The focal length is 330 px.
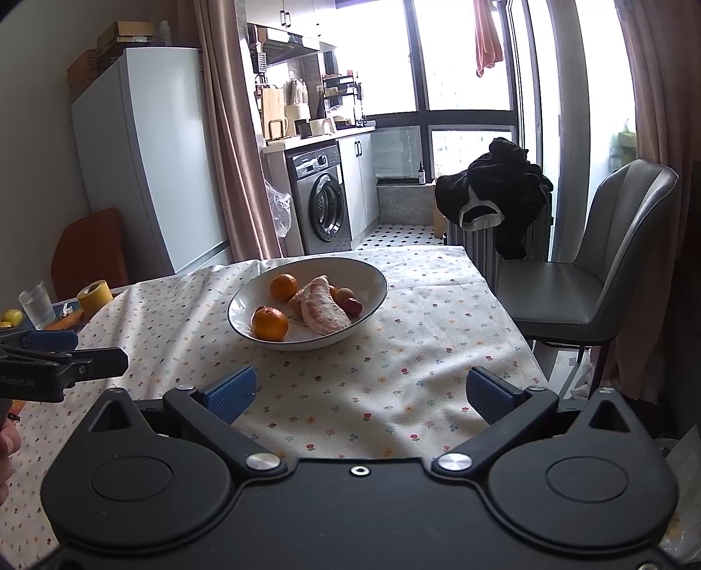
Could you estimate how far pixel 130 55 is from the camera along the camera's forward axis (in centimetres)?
66.3

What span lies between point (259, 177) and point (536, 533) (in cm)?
146.1

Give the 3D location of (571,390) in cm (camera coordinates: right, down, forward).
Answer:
(89.6, 42.9, 112.4)

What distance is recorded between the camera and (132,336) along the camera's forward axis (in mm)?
418

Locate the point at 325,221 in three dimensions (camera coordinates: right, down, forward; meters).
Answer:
(-0.217, -0.417, 1.992)

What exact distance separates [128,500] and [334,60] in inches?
126.76

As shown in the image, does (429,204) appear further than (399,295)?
Yes

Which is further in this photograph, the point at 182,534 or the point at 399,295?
the point at 399,295

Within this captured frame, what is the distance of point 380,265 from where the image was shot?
0.543 metres

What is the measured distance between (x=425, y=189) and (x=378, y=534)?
9.174 ft

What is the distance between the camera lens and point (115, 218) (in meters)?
0.952

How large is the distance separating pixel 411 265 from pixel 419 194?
2333mm

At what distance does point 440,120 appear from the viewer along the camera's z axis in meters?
2.427

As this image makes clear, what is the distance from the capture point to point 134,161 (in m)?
0.846

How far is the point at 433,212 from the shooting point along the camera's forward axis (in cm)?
247.3

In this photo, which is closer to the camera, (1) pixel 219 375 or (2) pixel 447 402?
(2) pixel 447 402

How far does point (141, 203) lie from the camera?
923mm

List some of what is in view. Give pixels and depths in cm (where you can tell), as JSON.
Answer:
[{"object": "glass", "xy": [37, 303]}, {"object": "yellow tape roll", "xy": [94, 294], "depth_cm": 50.1}, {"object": "small yellow fruit", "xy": [12, 316]}, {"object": "white bowl", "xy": [373, 281], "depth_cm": 43.0}, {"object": "grey chair", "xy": [614, 263]}]
